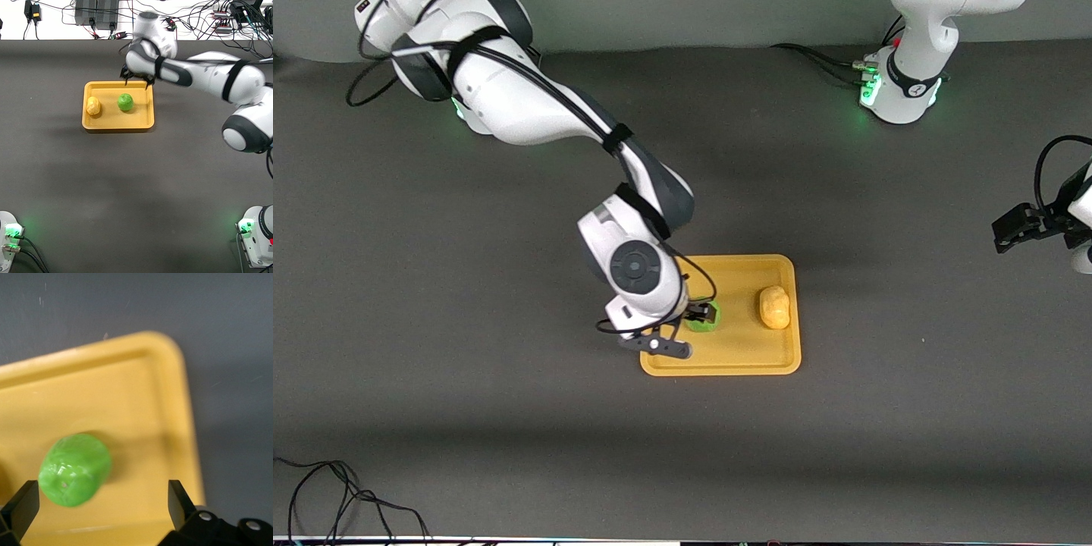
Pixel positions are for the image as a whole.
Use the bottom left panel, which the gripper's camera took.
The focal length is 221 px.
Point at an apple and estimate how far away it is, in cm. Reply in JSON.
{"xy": [75, 469], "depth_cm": 19.6}
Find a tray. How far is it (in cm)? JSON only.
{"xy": [169, 387], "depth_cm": 22.6}
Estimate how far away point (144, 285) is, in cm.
22.5
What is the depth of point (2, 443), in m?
0.278
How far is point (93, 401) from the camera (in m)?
0.256
